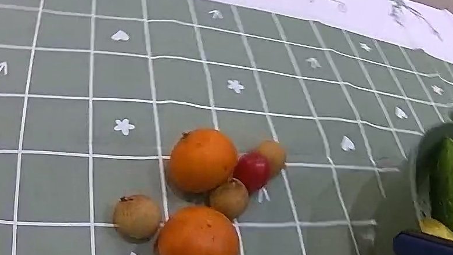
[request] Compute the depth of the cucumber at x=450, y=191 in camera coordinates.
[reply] It's 29.4 cm away.
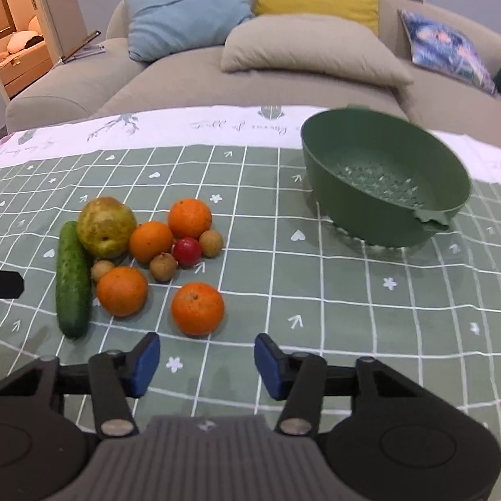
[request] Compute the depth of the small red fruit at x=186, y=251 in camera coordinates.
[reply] It's 28.5 cm away.
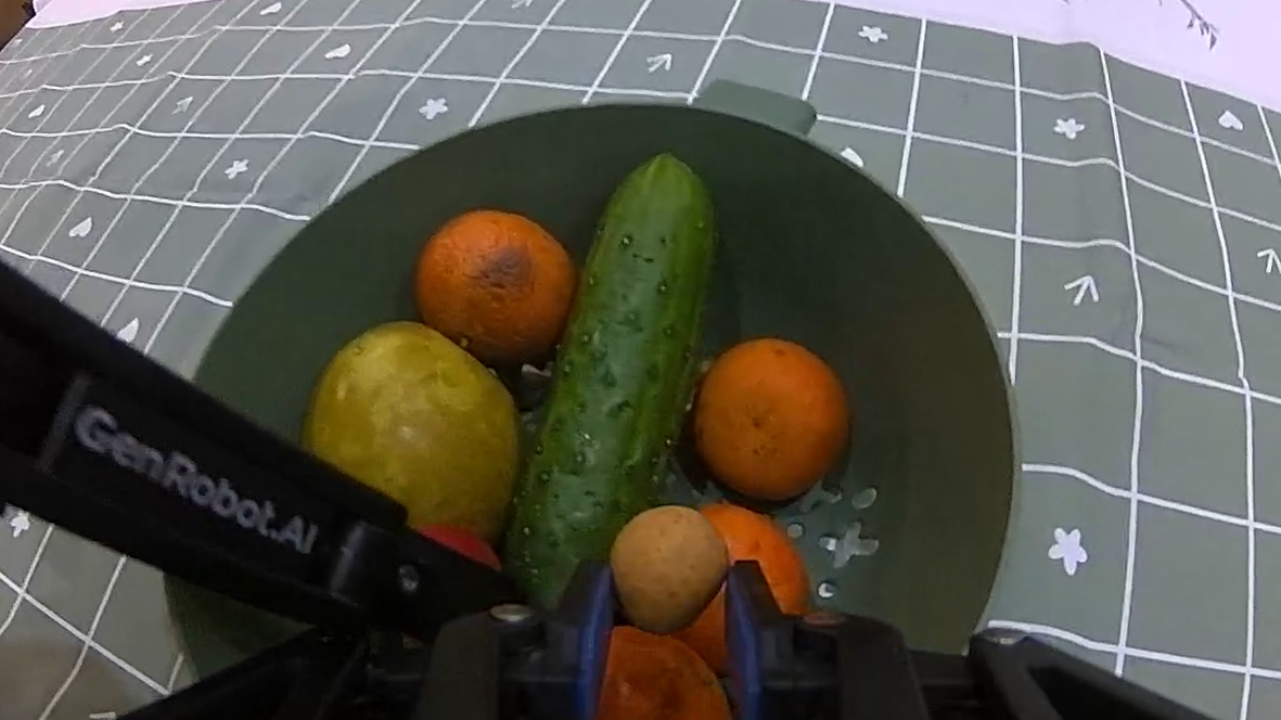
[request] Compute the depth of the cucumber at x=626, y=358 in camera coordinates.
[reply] It's 20.5 cm away.
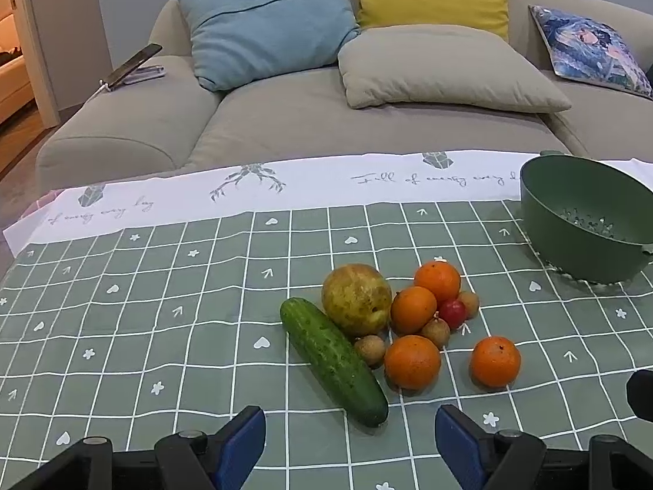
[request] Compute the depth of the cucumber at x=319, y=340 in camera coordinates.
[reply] It's 36.1 cm away.
